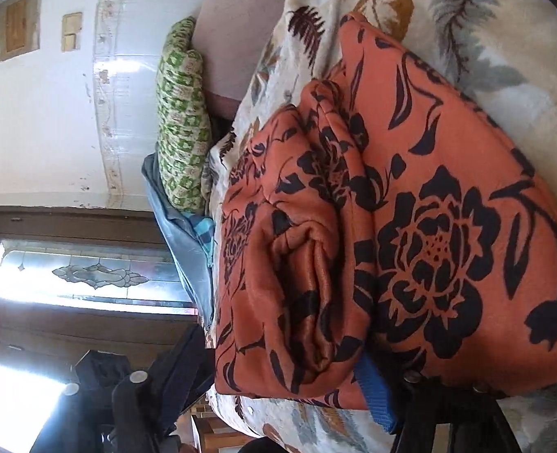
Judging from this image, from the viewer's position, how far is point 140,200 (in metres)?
1.371

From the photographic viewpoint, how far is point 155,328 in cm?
107.1

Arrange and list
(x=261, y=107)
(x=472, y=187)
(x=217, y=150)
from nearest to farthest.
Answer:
(x=472, y=187) < (x=261, y=107) < (x=217, y=150)

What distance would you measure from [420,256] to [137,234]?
1479 mm

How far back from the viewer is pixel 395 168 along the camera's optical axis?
103 mm

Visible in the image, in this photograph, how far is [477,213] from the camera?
0.212 ft

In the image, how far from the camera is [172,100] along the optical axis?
1.778ft

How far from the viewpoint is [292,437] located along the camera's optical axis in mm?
207

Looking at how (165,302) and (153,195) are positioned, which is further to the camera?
(165,302)

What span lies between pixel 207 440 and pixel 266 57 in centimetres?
100.2

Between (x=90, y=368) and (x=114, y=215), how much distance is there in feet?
4.518

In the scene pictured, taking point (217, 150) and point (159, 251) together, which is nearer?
point (217, 150)

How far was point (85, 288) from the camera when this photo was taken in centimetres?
101.7

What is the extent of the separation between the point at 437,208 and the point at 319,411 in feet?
0.594

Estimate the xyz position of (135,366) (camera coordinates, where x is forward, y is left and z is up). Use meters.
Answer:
(0.933, 0.699, -0.655)

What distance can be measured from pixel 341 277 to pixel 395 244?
2.8 cm

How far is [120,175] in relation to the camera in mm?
1198

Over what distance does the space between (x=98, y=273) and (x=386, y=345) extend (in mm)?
1436

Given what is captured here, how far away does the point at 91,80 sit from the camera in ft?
2.230

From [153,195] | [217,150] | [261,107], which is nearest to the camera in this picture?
[261,107]

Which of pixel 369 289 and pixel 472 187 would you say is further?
pixel 369 289

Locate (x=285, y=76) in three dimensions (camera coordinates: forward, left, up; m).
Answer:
(0.349, -0.013, 0.240)

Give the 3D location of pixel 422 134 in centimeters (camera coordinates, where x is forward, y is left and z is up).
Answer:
(8.7, -5.9, 4.0)
